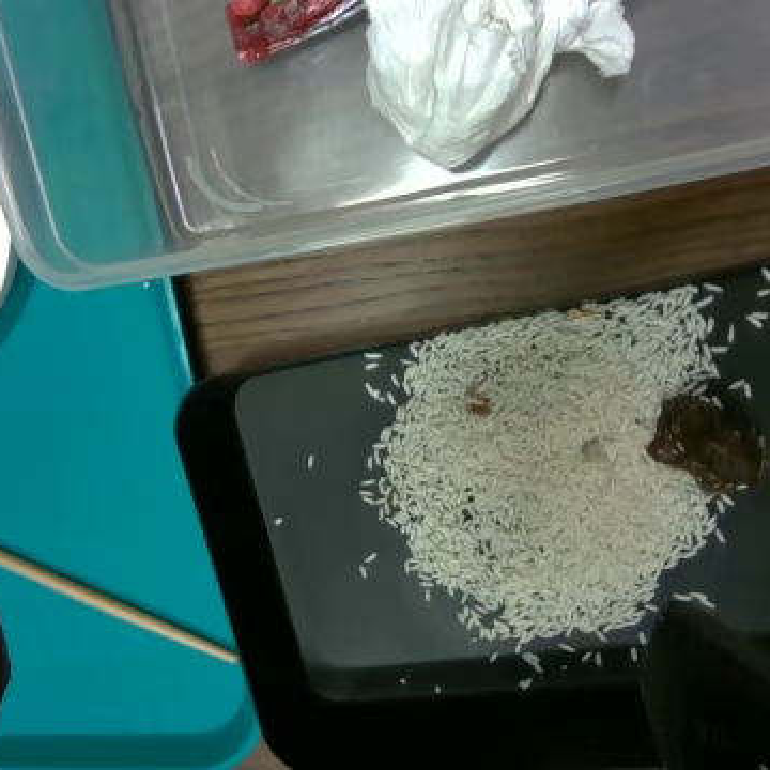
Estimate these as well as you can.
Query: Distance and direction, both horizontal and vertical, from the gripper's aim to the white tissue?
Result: right 4 cm, then up 8 cm
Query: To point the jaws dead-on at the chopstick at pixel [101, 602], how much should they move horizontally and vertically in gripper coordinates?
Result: left 11 cm, then down 18 cm
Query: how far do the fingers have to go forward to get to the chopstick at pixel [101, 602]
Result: 20 cm
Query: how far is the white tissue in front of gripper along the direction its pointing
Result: 17 cm
